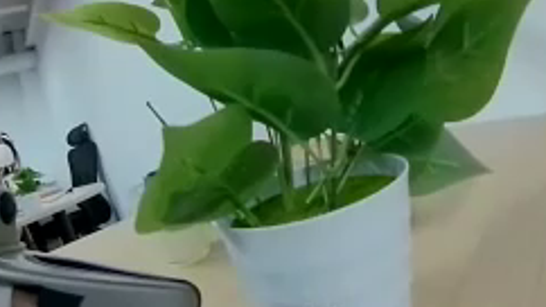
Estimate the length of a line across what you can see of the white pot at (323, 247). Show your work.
True size ~ 8.9 cm
Edges: (224, 239), (409, 239)
Size in pixels = 409 - 224 = 185 px
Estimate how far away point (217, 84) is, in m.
0.127
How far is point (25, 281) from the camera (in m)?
0.092
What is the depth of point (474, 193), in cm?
33.9
